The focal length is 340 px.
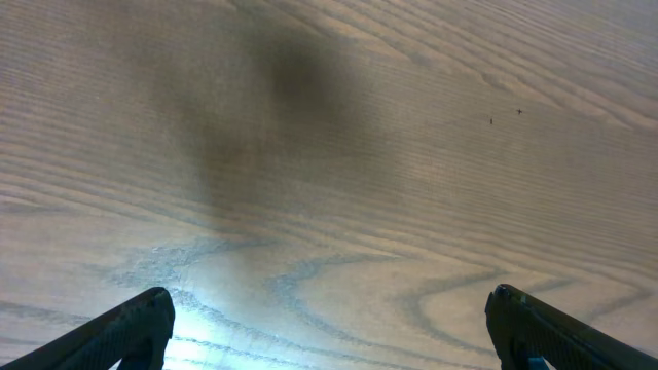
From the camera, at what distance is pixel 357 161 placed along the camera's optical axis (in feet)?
0.940

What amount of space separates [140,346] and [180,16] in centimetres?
25.8

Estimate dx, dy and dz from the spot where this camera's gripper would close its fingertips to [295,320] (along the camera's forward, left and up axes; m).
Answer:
(0.164, 0.027, -0.071)

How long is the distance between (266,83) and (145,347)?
0.226 m

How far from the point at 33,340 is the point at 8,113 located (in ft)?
0.497

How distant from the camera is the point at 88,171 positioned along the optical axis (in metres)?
0.232

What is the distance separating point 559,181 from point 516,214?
67 millimetres

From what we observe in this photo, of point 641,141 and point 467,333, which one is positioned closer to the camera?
point 467,333

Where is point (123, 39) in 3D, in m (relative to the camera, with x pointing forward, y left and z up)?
(0.248, 0.155, 0.110)

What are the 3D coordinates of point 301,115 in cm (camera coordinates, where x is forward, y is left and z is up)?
(27.8, 2.4, 5.8)

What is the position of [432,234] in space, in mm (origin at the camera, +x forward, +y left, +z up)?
(298, -90, -44)

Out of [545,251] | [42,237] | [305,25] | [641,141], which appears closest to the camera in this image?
[42,237]

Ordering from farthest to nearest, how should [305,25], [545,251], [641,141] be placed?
[641,141] > [545,251] > [305,25]

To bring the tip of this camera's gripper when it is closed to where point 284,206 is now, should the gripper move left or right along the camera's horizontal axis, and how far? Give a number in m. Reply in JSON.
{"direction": "left", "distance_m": 0.036}

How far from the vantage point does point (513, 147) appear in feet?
1.089

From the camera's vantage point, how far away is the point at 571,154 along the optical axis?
351mm

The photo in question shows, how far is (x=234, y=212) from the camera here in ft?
0.839

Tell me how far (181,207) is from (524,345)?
0.758 ft

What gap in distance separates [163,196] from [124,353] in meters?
0.185

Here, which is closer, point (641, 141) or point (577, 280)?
point (577, 280)

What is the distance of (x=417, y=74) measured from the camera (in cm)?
31.2

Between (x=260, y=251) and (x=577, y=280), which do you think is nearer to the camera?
(x=260, y=251)

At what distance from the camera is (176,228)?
0.799 ft

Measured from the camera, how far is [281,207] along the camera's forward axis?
0.871 feet

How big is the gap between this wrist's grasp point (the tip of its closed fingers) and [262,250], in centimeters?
17.2

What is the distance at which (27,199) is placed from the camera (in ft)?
0.725

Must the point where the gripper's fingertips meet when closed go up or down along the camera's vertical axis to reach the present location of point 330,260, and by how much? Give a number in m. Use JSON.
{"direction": "down", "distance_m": 0.027}
